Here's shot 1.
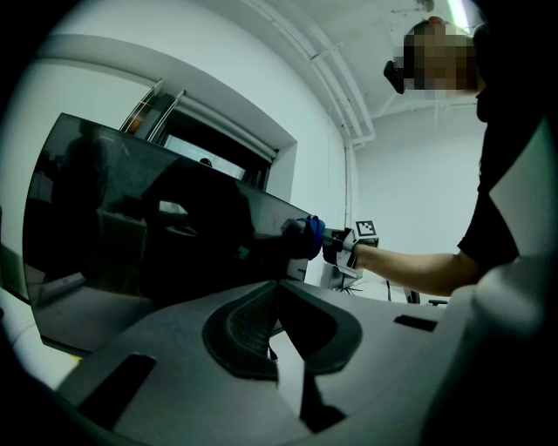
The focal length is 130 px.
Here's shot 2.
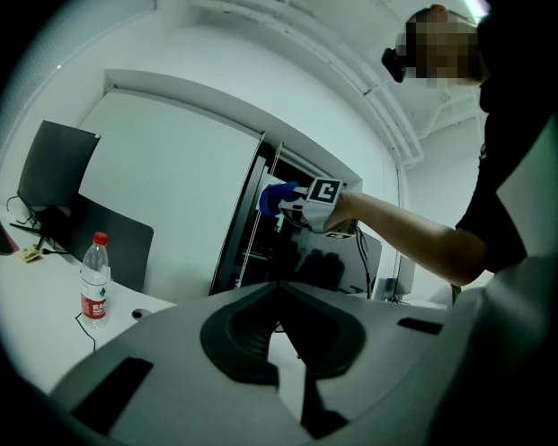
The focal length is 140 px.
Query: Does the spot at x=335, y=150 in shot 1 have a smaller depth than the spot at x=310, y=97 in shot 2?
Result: no
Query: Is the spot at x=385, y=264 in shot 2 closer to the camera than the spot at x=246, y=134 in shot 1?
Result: no
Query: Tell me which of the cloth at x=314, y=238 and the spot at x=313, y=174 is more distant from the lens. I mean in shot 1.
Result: spot at x=313, y=174
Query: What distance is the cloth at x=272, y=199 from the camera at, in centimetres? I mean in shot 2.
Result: 32.4
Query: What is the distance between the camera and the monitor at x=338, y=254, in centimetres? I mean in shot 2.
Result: 45.9
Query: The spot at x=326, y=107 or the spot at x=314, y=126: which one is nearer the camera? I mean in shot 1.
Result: spot at x=314, y=126
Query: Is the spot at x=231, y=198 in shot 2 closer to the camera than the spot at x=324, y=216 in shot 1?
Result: yes
